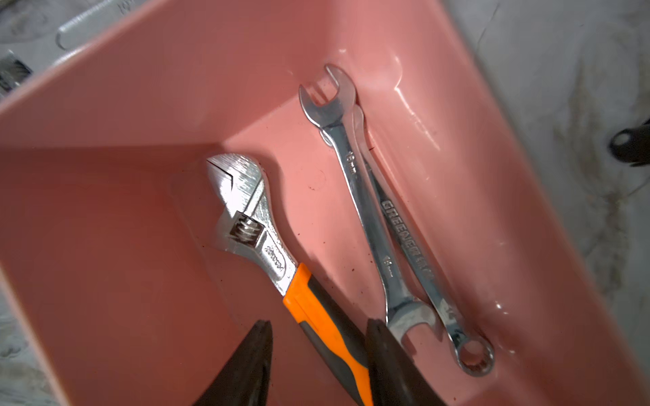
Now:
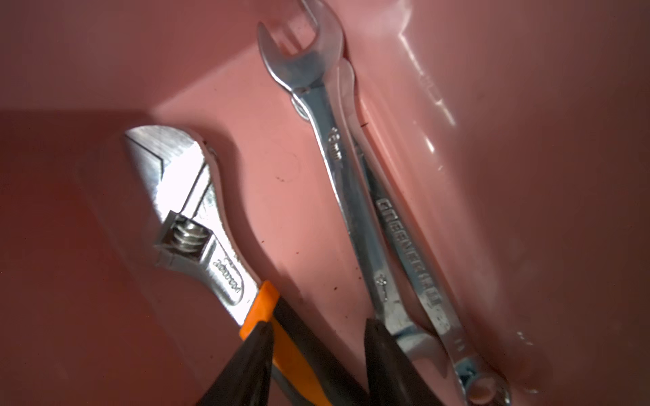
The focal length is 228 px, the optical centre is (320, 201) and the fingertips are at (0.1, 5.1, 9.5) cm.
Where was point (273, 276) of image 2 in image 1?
[306, 260]
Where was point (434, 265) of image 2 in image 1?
[427, 250]
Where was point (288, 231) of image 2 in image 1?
[317, 226]
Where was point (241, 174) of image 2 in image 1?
[282, 185]
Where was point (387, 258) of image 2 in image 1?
[391, 246]
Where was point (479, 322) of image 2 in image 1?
[466, 295]
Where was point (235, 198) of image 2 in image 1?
[278, 202]
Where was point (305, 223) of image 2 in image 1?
[329, 220]
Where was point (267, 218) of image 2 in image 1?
[302, 217]
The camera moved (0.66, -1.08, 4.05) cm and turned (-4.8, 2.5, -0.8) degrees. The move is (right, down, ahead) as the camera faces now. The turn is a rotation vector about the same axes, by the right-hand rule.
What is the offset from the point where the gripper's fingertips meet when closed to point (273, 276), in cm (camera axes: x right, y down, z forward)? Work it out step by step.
Same point in image 1: (306, 260)
Lens distortion: small
Corrected for the turn = (306, 260) rotated by (4.8, -2.5, 0.8) degrees = (296, 240)
Disparity in y = 240 − 276 = -36 px
Pixels from centre = 240 − 201 = 39 px
Depth = (focal length × move down − pixels from centre × move ahead) / disparity = (228 × (-1.08) − 39 × 4.05) / (-36) = (-246.24 − 157.95) / (-36) = -404.19 / (-36) = 11.2 cm
Right of the camera ≈ -2.3 cm
Down from the camera ≈ 3.4 cm
Offset = (right, down, depth) − fingertips = (-2.3, 3.4, 11.2) − (0.1, 5.1, 9.5) = (-2.4, -1.7, 1.7) cm
Would closing now pinch that exact spot? no
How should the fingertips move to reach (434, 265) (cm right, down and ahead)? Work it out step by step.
Same point in image 1: (427, 250)
Lens distortion: small
Corrected for the turn = (427, 250) rotated by (4.8, -2.5, 0.8) degrees = (413, 231)
Disparity in y = 231 − 265 = -34 px
Pixels from centre = 231 − 201 = 30 px
Depth = (focal length × move down − pixels from centre × move ahead) / disparity = (228 × (-1.08) − 30 × 4.05) / (-34) = (-246.24 − 121.5) / (-34) = -367.74 / (-34) = 10.8 cm
Right of the camera ≈ 5.4 cm
Down from the camera ≈ 2.8 cm
Offset = (right, down, depth) − fingertips = (5.4, 2.8, 10.8) − (0.1, 5.1, 9.5) = (5.3, -2.3, 1.3) cm
Would closing now pinch that exact spot? no
